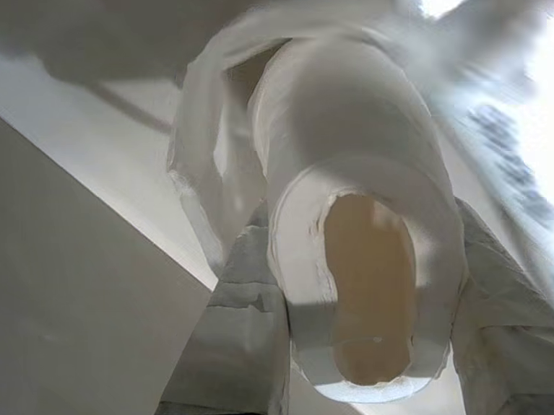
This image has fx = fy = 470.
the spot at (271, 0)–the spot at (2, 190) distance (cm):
16.0
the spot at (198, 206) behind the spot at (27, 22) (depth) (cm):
4.3
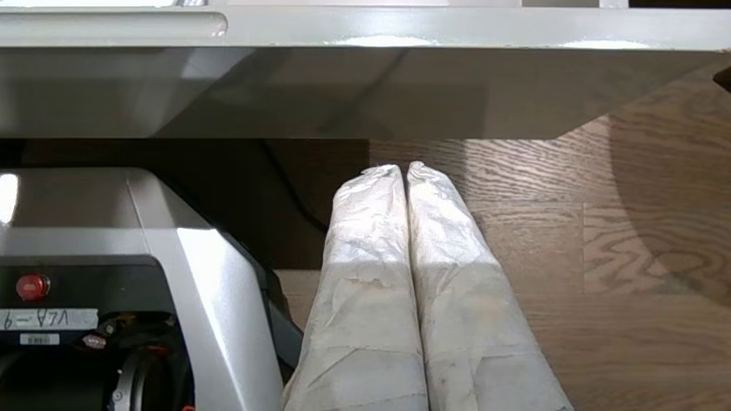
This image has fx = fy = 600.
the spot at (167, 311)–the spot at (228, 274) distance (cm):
7.1
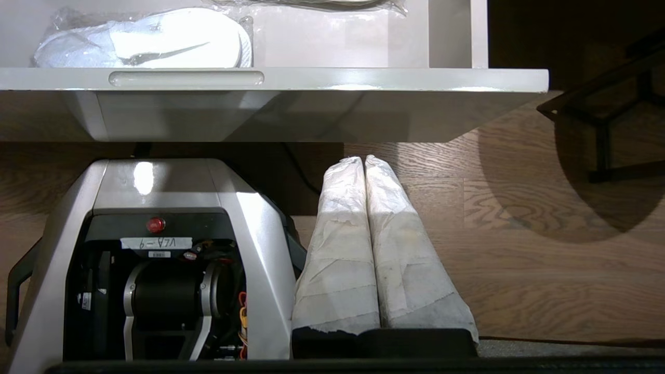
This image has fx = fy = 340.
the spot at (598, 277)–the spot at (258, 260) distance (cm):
82.6
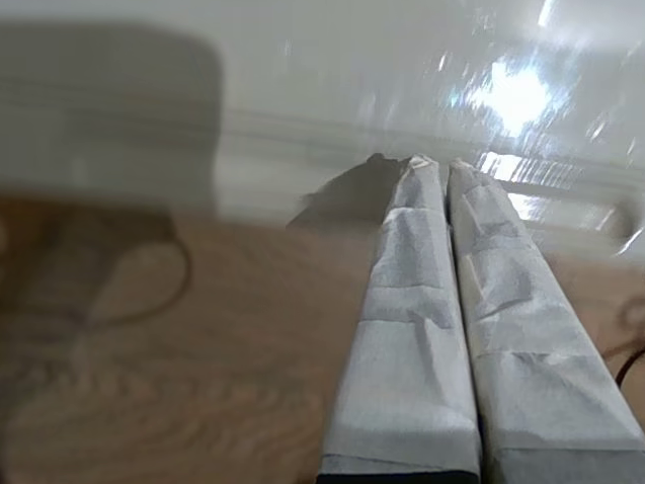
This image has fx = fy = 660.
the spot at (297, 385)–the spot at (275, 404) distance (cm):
3.3
